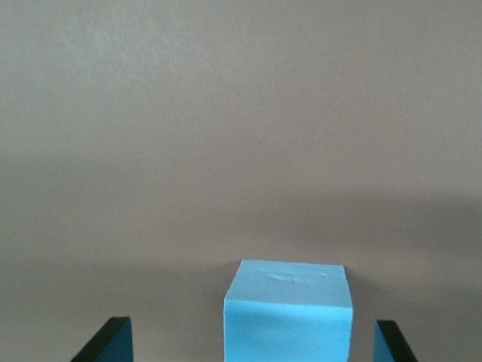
- end effector line-up move for the blue block: Right by 0.013 m and down by 0.019 m
- end effector to the blue block axial: 0.027 m
